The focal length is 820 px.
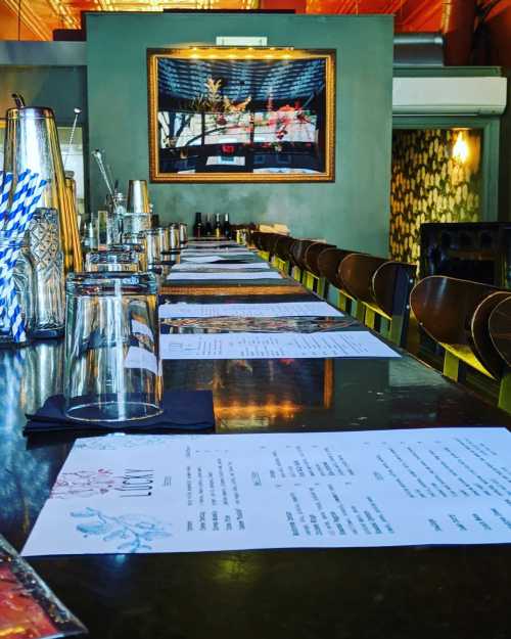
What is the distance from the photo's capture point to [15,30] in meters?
11.2

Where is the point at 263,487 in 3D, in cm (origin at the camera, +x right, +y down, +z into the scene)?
(1, 11, 55)

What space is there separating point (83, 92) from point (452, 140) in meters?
4.74

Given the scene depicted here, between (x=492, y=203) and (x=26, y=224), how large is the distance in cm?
788

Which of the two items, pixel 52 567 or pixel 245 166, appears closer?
pixel 52 567

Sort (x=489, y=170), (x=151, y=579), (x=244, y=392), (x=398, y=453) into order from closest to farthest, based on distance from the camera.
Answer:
(x=151, y=579), (x=398, y=453), (x=244, y=392), (x=489, y=170)

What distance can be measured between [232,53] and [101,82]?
1088mm

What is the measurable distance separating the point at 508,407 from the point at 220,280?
53.3 inches

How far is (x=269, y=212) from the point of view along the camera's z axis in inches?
273

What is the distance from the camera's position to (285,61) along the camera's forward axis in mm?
6715

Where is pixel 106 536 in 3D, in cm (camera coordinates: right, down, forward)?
(-8, 12, 47)

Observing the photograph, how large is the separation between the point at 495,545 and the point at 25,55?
7.18 metres

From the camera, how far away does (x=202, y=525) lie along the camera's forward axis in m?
0.48

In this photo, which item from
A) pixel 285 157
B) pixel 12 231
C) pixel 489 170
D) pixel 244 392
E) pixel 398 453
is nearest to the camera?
pixel 398 453

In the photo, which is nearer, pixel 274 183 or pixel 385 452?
pixel 385 452

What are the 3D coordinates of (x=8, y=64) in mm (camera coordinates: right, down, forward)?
(-2083, -2148, 6934)

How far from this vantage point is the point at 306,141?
682cm

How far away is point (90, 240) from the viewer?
302 centimetres

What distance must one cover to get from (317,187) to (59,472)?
6.45 m

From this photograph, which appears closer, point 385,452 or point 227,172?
point 385,452

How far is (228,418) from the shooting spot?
2.53 feet

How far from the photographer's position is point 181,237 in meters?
5.04

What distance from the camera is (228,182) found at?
685 cm
